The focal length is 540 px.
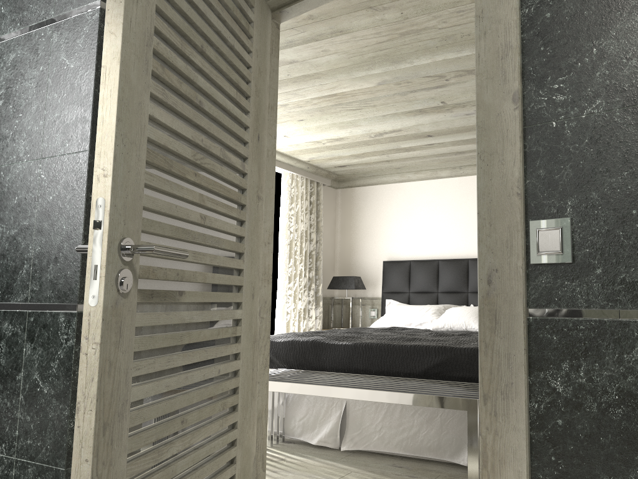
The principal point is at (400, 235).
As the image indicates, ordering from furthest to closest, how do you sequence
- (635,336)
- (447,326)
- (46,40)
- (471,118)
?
(447,326) → (471,118) → (46,40) → (635,336)

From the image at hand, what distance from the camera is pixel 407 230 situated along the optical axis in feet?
23.9

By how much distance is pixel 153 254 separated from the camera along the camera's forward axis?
142 cm

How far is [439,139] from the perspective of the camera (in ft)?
18.8

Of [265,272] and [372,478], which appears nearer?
[265,272]

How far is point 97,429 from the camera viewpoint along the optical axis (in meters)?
1.31

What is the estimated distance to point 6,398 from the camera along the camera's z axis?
2018 millimetres

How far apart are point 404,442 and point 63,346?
2472mm

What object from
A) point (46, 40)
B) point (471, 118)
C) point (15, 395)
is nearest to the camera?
point (15, 395)

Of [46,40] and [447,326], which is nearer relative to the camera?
[46,40]

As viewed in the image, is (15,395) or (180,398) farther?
(15,395)

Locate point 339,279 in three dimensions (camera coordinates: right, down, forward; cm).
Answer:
(-80, 57, 716)

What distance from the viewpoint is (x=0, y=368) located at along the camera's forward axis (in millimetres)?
2055

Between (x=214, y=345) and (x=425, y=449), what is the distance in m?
2.21

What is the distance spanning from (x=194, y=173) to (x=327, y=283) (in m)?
5.83

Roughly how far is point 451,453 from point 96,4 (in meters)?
3.19

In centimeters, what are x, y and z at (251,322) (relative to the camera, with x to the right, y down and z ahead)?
(-62, 36, 227)

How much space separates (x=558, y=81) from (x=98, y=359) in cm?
145

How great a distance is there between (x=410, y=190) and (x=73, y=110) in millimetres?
5467

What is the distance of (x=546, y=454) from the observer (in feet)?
5.02

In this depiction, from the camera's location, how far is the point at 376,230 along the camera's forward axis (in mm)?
7496

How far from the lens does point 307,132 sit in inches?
218

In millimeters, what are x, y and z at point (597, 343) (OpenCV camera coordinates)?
(534, 293, 1479)
